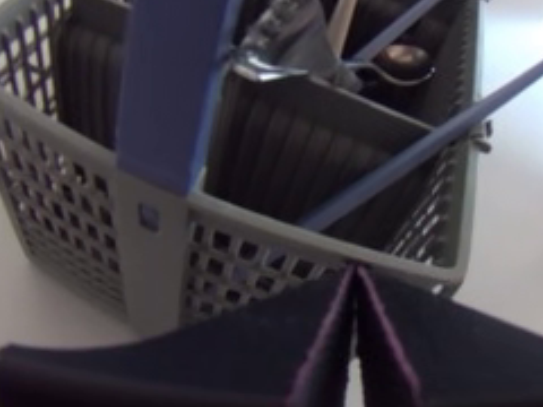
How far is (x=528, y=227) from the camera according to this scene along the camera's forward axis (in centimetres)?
28.8

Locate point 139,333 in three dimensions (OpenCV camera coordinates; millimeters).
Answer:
(-55, 53, 200)

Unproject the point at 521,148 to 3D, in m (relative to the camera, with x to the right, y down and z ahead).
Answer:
(0.176, -0.037, 0.330)

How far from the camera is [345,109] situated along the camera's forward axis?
0.168 meters

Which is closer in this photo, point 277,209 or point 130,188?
point 130,188

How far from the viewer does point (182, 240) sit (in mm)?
139

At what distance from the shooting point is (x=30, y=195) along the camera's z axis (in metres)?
0.164

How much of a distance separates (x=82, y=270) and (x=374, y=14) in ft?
0.573

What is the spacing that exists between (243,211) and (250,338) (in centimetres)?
6.3

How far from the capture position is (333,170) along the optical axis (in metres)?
0.180

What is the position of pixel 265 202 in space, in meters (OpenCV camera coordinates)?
(-0.002, 0.000, 0.197)

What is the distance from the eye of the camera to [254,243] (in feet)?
0.426

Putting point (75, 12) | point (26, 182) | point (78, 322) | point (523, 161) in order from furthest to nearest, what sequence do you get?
point (523, 161) > point (78, 322) > point (75, 12) > point (26, 182)

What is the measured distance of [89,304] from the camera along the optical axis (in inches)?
8.33

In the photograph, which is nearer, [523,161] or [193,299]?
[193,299]

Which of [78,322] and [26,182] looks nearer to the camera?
[26,182]

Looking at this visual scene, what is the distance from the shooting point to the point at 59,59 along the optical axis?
185mm

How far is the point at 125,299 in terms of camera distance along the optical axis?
7.21 inches

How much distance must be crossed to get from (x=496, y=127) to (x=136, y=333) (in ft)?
0.902

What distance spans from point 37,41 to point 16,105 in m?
0.054

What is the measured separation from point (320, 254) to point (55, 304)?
0.452ft

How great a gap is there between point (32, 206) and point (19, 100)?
0.169 feet

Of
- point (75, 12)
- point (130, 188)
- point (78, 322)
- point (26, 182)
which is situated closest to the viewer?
point (130, 188)
